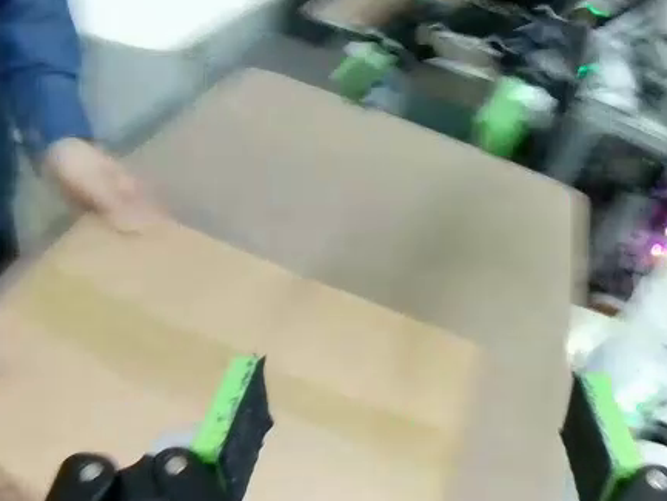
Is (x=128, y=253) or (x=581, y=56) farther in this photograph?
(x=128, y=253)

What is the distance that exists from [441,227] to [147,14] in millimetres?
752

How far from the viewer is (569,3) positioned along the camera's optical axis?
0.309 meters

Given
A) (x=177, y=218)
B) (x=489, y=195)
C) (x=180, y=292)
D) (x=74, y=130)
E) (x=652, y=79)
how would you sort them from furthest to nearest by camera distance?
1. (x=652, y=79)
2. (x=489, y=195)
3. (x=177, y=218)
4. (x=74, y=130)
5. (x=180, y=292)

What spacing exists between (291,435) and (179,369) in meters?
0.090

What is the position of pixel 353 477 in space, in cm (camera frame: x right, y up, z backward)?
(1.1, -14.4, -33.6)

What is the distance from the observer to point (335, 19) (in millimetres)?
1497

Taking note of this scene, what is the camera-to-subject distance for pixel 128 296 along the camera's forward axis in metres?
0.406

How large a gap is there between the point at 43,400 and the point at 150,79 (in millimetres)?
1937

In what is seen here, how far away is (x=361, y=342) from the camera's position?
416 millimetres

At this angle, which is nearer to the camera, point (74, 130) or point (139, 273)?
point (139, 273)

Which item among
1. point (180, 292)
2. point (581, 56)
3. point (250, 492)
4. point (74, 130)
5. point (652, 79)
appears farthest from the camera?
point (652, 79)

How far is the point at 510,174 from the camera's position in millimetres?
815

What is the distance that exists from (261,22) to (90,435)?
8.807 feet

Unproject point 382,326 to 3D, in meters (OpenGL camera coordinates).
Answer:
(0.038, -0.059, -0.431)

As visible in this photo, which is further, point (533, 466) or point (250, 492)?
point (533, 466)

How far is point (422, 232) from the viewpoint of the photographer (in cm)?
68.4

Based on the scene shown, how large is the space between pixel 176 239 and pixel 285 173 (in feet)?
0.931

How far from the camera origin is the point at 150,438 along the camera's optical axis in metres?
0.329

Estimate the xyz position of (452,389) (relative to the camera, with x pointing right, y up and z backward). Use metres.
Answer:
(0.086, -0.103, -0.398)

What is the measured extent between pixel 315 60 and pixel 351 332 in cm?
254.8

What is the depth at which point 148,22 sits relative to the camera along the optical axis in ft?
3.259

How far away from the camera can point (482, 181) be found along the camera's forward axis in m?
0.791
